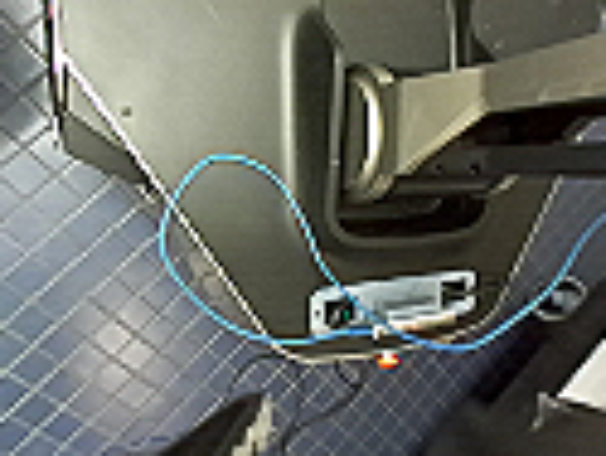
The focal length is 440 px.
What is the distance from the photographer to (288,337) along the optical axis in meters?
0.446

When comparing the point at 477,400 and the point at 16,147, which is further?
the point at 477,400

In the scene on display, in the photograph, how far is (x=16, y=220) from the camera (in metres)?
0.621

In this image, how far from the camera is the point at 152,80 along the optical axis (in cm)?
37.1

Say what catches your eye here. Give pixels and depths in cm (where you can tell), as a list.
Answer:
- blue cable (167, 235)
- blue tiled floor (16, 278): 63.6 cm

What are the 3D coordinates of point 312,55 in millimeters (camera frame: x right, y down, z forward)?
(9, -157, 402)

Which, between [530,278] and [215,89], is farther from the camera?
[530,278]

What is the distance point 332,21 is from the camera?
454 millimetres

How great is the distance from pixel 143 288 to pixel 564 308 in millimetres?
940

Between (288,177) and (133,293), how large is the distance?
0.414m

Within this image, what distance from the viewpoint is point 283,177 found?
422 millimetres

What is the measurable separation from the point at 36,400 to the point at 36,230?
0.271 meters

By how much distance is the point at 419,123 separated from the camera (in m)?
0.319

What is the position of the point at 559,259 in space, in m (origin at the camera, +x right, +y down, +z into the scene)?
(0.628, 0.077, 1.033)

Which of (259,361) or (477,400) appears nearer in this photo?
(259,361)

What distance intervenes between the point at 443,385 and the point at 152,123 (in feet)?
3.105

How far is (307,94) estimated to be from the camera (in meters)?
0.407

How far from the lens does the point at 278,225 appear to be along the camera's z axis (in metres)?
0.424
